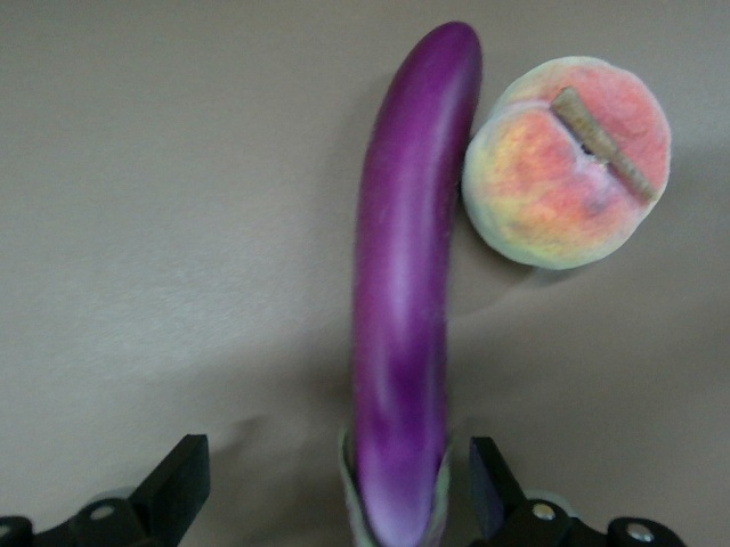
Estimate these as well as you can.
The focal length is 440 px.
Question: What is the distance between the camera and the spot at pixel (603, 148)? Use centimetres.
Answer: 13.4 centimetres

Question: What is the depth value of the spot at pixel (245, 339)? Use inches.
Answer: 7.2 inches

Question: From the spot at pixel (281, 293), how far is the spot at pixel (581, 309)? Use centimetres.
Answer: 14.2 centimetres

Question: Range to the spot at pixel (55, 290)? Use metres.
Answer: 0.173 metres

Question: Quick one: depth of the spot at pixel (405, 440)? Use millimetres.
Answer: 158 millimetres

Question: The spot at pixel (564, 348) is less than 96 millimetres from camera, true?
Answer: No

